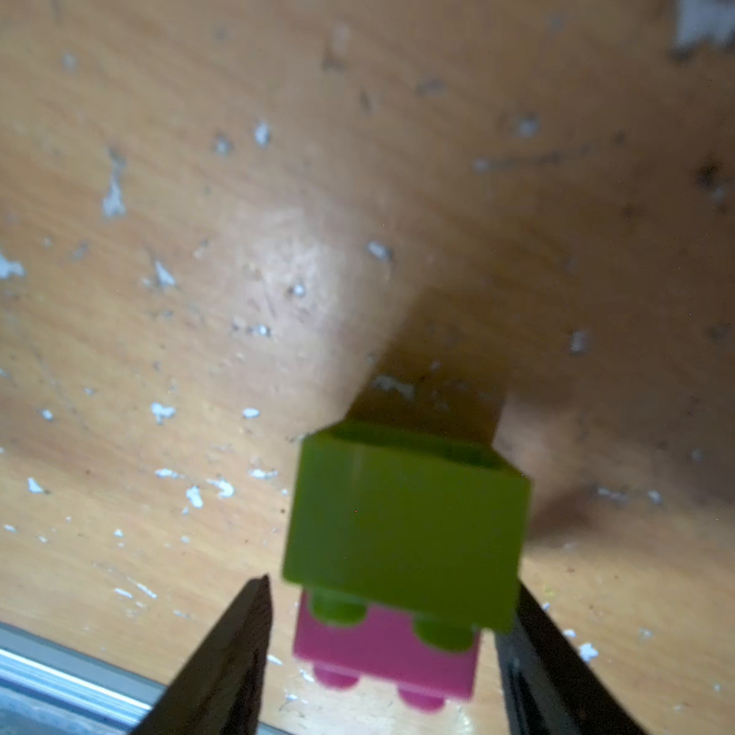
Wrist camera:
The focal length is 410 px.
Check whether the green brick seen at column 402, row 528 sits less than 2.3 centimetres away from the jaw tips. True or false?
False
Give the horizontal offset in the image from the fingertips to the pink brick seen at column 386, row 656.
0.3 centimetres right
